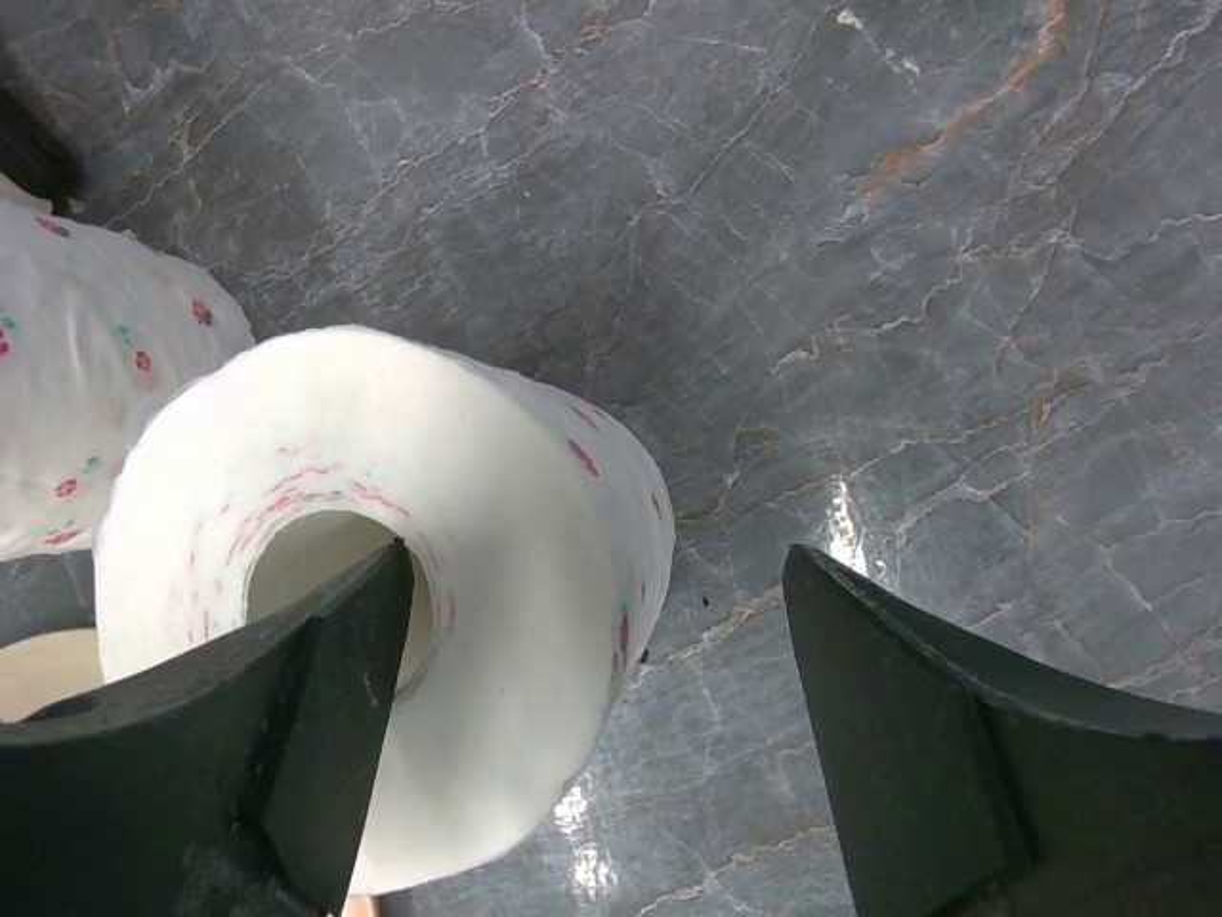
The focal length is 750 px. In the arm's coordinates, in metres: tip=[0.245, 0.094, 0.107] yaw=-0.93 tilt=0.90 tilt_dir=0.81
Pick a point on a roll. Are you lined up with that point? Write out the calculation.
Roll: at (333, 444)
Going straight down, the gripper lands at: (598, 564)
Offset right in the picture ≈ -0.046 m
Offset up in the picture ≈ 0.025 m
Picture right, in the arm's axes = (cos(yaw), sin(yaw)) = (cos(-0.93), sin(-0.93)) = (0.598, -0.802)
Picture up, in the arm's axes = (-sin(yaw), cos(yaw)) = (0.802, 0.598)
Move = offset right × picture right + offset up × picture up = -0.046 × (0.598, -0.802) + 0.025 × (0.802, 0.598) = (-0.007, 0.052) m
Target = tip + move = (0.245, 0.094) + (-0.007, 0.052) = (0.238, 0.146) m
Length of the move = √((-0.007)² + 0.052²) = 0.052 m
Lined up (within 0.02 m)? 0.052 ≥ 0.02, so no
